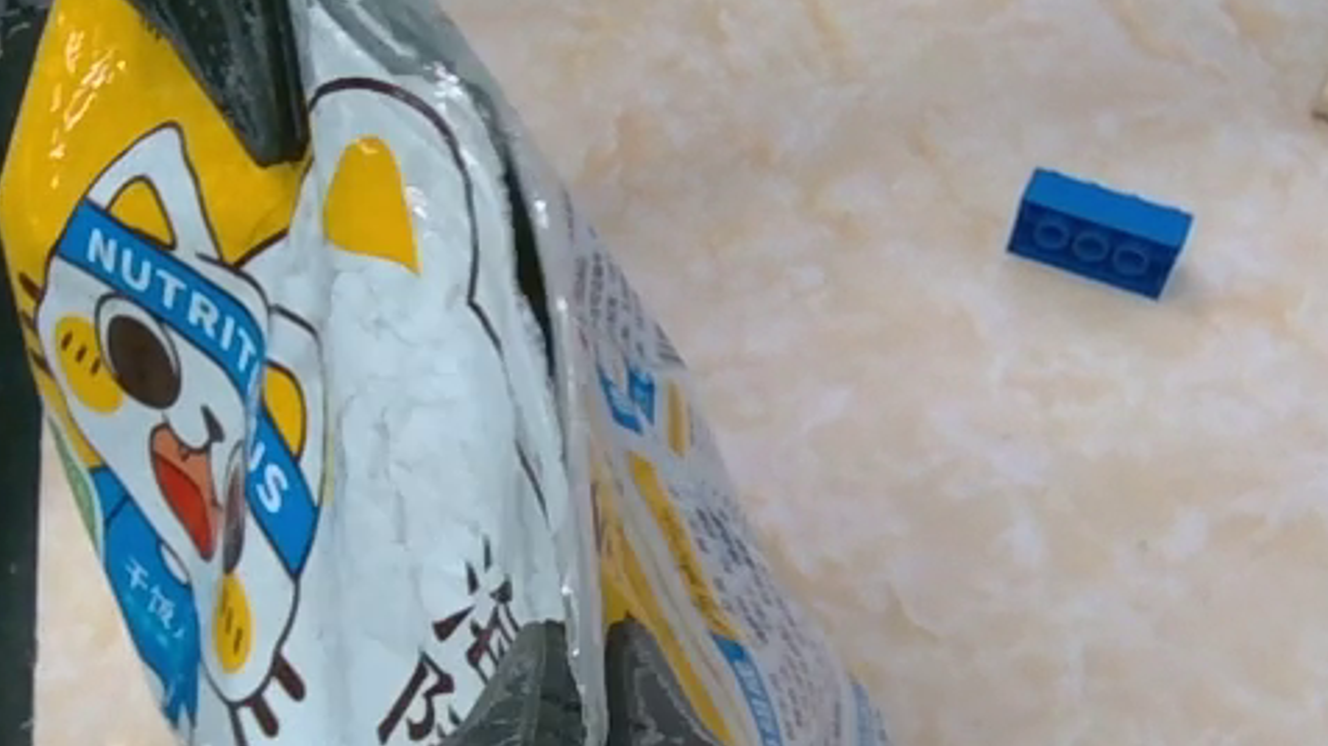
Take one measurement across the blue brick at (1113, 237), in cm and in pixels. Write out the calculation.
True size ≈ 6.3 cm
Opposite edges: (1019, 207), (1175, 257)
Size in the image = √((1175 − 1019)² + (257 − 207)²) = 164 px
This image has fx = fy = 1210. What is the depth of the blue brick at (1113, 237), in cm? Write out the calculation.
Distance from the camera = focal length × true size / size in the image = 1210 × 6.3 / 164 = 46.5 cm
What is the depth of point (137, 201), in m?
0.238
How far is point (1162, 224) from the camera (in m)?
0.465
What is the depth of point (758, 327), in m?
0.490
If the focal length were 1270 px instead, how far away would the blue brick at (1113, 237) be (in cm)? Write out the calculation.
Distance from the camera = focal length × true size / size in the image = 1270 × 6.3 / 164 = 48.8 cm
